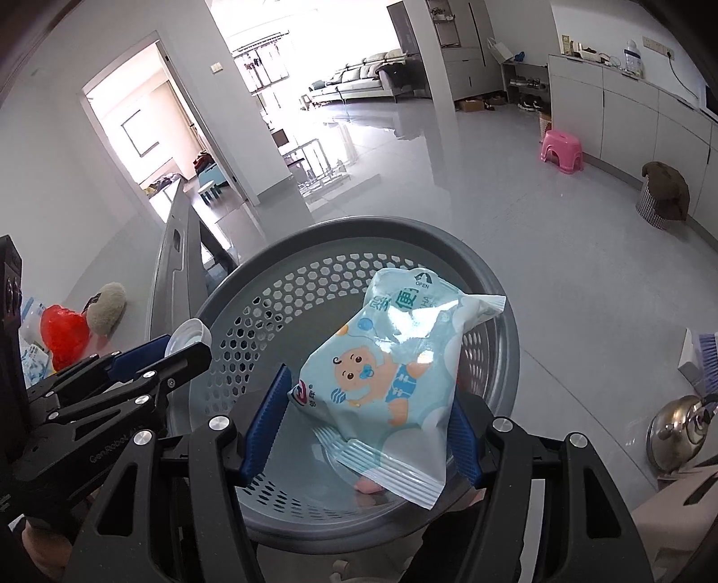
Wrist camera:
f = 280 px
Relative to the camera, is the point at <317, 106> farther off than the point at <587, 267>?
1) No 2) Yes
Answer: 2) Yes
distance the point at <348, 162> and the point at <317, 106>
1) 7.3 ft 2) 3.7 ft 3) 14.6 ft
Answer: 3) 14.6 ft
Tell me the depth offset from the point at <254, 110> to the point at <348, 162>.
1) 1.0 ft 2) 1.8 ft
Answer: 2) 1.8 ft
Could you check if the point at <358, 108> is closer to the camera than 5.3 ft?
1) Yes 2) No
Answer: 2) No
I want the one farther from the camera, the point at <406, 209> or the point at <291, 147>.
1) the point at <406, 209> 2) the point at <291, 147>
Answer: 2) the point at <291, 147>
